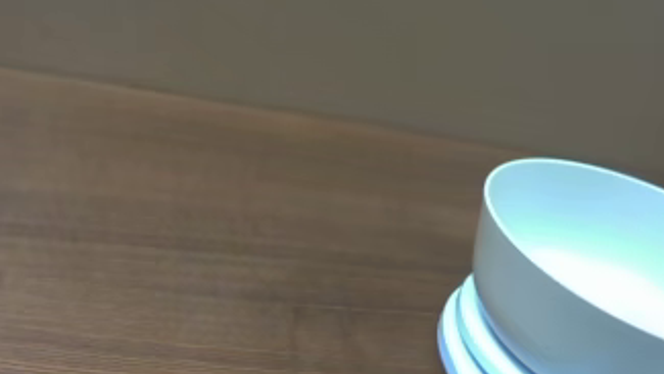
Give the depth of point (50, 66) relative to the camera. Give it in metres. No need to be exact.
0.57 metres
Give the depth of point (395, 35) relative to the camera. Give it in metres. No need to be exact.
0.61 metres
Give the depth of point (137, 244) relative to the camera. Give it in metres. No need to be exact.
0.40 metres
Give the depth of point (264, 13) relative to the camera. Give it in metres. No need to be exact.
0.58 metres
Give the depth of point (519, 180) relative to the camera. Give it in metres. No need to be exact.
0.39 metres
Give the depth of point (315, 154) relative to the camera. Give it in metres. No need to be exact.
0.57 metres
